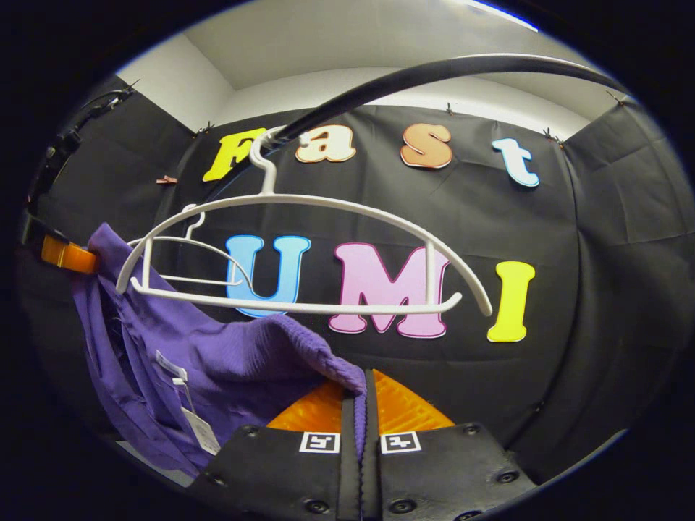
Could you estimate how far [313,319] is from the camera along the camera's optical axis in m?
0.682

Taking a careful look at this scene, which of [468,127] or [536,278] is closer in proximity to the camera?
[536,278]

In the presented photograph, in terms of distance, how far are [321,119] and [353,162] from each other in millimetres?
669

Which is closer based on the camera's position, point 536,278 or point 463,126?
point 536,278

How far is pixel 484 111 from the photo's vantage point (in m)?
0.771

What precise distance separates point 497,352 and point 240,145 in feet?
4.443

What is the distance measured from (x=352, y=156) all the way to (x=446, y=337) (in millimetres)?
760

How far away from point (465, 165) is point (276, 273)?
2.599 feet

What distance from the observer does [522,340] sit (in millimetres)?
566

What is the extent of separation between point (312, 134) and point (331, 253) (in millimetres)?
575

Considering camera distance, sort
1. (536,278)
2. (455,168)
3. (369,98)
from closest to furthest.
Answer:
1. (369,98)
2. (536,278)
3. (455,168)

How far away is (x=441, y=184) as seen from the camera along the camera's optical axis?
0.705 metres

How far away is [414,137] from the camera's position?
74.7cm

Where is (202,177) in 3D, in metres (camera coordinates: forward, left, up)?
(0.842, 0.663, 0.428)

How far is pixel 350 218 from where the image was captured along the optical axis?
2.392ft

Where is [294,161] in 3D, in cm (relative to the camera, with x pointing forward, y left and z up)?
(79.6, 20.7, 43.0)

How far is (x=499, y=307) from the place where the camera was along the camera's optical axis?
1.984 ft

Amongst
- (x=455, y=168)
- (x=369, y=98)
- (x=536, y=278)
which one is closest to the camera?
(x=369, y=98)

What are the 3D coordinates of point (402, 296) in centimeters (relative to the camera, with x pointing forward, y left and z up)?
(66.2, -16.1, -12.0)

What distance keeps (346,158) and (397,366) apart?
80.6cm

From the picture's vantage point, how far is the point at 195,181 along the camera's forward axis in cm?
83.9

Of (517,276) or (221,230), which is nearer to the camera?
(517,276)

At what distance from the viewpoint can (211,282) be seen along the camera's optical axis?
2.597 feet
